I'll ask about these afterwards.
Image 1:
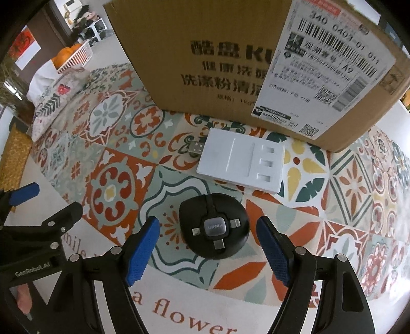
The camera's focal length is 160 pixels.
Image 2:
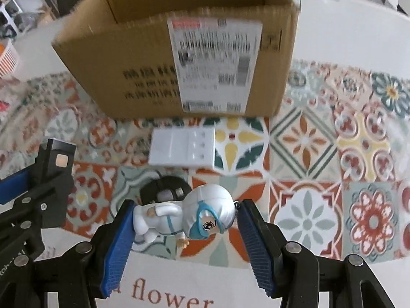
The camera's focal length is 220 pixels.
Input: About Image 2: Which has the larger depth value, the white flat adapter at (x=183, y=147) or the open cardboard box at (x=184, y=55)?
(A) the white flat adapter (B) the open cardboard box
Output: A
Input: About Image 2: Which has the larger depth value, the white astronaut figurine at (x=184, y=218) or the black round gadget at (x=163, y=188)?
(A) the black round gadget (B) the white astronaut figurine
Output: A
